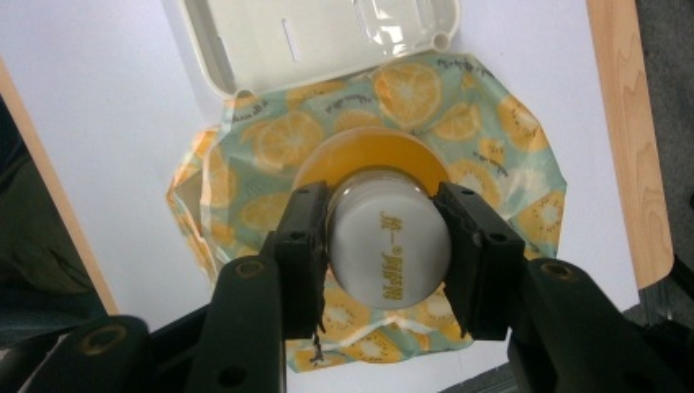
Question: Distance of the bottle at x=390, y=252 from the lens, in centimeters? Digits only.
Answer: 9.0

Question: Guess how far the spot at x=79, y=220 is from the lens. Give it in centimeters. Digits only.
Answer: 29.1

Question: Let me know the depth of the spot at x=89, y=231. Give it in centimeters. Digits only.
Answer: 29.3

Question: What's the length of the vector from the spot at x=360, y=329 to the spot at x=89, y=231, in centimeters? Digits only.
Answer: 23.7

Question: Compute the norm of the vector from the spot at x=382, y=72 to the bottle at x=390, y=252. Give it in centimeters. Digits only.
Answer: 19.9

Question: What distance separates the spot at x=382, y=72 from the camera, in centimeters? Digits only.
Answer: 25.8

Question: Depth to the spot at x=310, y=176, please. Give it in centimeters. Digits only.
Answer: 13.3

